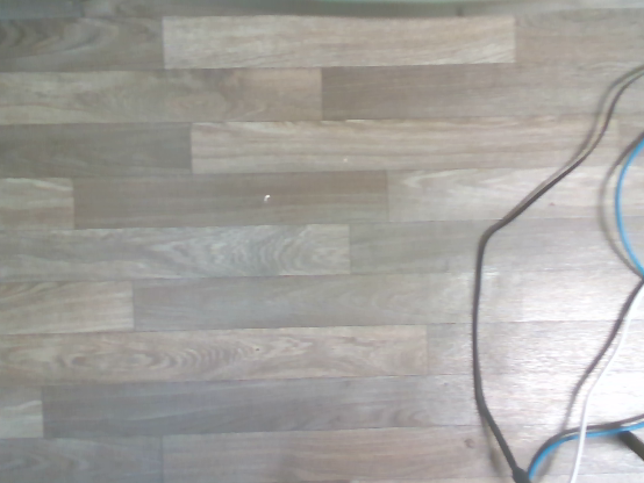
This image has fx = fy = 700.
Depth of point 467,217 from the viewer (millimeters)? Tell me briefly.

Point 467,217 lies at roughly 901 mm from the camera.

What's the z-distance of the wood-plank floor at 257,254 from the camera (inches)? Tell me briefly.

The estimated depth of the wood-plank floor at 257,254 from the camera is 35.6 in.

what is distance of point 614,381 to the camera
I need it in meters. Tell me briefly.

Point 614,381 sits 0.904 m from the camera.

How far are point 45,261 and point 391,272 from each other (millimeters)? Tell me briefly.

The 3D distance between point 45,261 and point 391,272 comes to 439 mm.

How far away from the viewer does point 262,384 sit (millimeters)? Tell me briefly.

The camera sees point 262,384 at a depth of 908 mm.

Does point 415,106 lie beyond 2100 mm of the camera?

no

